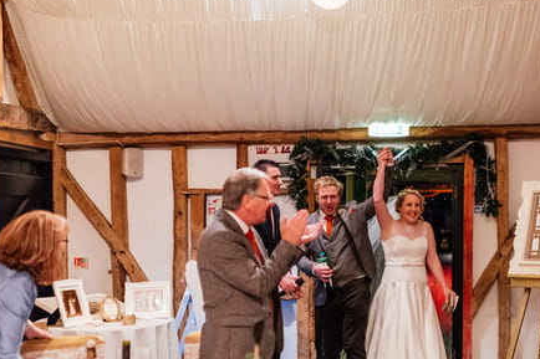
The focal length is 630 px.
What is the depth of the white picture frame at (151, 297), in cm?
449.6
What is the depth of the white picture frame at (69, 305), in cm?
415.2
